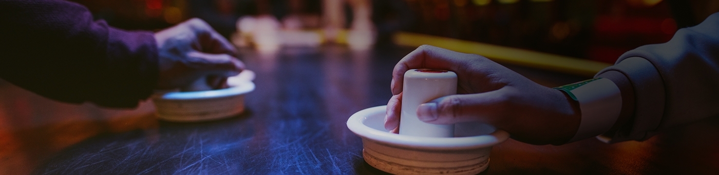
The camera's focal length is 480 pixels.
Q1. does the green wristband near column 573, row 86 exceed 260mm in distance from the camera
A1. Yes

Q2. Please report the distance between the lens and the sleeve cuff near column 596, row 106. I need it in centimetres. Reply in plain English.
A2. The sleeve cuff near column 596, row 106 sits 35.7cm from the camera.

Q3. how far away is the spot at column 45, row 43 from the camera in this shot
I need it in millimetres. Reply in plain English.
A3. The estimated depth of the spot at column 45, row 43 from the camera is 449mm.

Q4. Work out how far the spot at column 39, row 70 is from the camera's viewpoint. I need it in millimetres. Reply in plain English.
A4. The spot at column 39, row 70 sits 460mm from the camera.

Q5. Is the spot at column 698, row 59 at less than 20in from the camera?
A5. Yes

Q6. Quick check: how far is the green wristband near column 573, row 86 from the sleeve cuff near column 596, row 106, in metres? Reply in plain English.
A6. The Euclidean distance from the green wristband near column 573, row 86 to the sleeve cuff near column 596, row 106 measures 0.022m.

